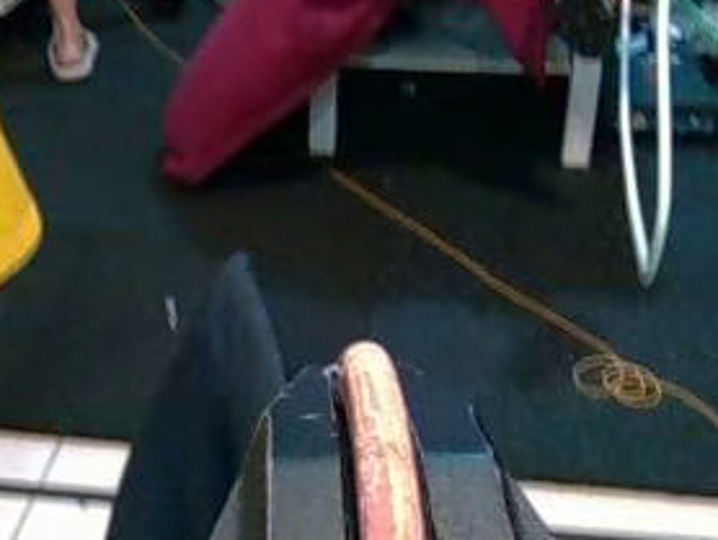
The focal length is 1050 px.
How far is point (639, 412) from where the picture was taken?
4.326 ft

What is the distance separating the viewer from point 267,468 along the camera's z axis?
0.084m

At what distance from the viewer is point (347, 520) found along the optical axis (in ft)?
0.263

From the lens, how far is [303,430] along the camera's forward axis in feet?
0.289
